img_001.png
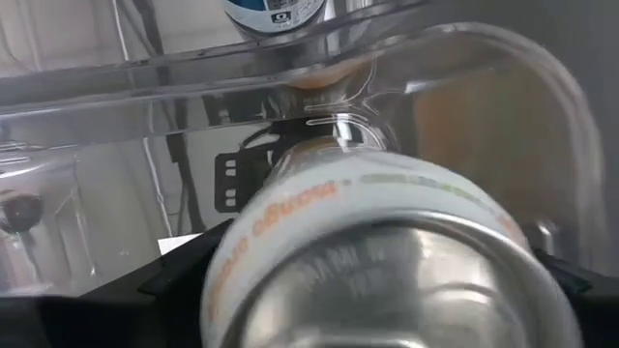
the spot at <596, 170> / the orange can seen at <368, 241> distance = 190 mm
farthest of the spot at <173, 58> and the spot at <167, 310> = The spot at <173, 58>
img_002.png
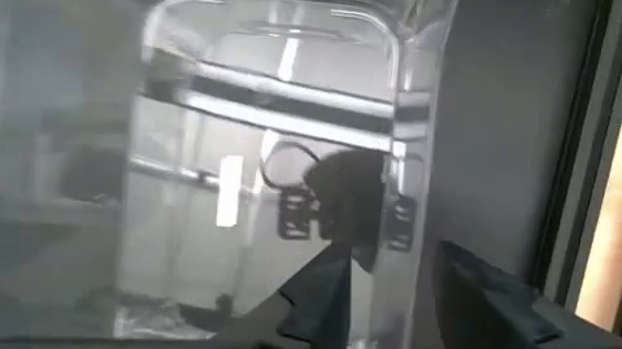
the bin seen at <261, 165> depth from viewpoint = 241 mm
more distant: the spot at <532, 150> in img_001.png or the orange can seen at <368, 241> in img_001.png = The spot at <532, 150> in img_001.png
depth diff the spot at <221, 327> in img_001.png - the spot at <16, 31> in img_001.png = -95 mm
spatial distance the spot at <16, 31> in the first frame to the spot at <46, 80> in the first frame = 26 mm
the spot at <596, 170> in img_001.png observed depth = 174 mm
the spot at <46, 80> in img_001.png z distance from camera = 159 mm
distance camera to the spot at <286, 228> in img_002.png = 240 mm
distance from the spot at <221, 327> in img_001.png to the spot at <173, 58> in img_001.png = 143 mm
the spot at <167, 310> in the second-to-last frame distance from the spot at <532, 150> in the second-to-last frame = 190 mm
